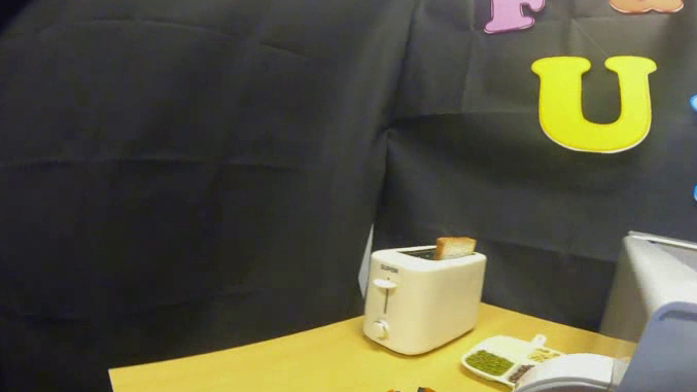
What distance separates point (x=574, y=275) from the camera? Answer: around 573 millimetres
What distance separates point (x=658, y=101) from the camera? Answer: around 477 millimetres
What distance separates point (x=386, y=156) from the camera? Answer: around 1056 millimetres
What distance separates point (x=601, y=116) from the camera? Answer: around 584 millimetres
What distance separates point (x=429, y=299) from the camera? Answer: around 441 millimetres
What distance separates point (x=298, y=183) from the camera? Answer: around 889 millimetres
